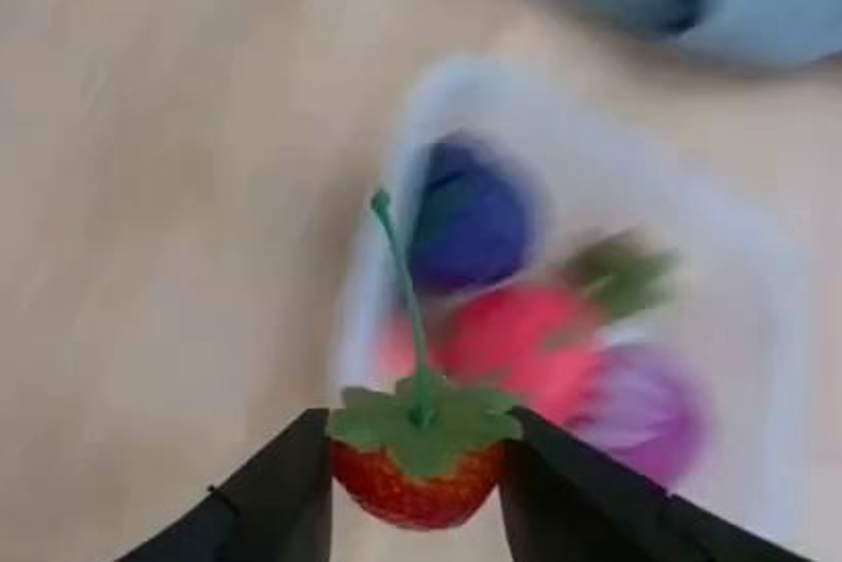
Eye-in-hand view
Question: How far apart are the jaw tips and the tupperware @ [762, 390]?
Answer: Roughly 0.273 m.

Question: What's the spacing between the jaw tips and the strawberry @ [415, 465]?
Answer: Roughly 0.019 m.

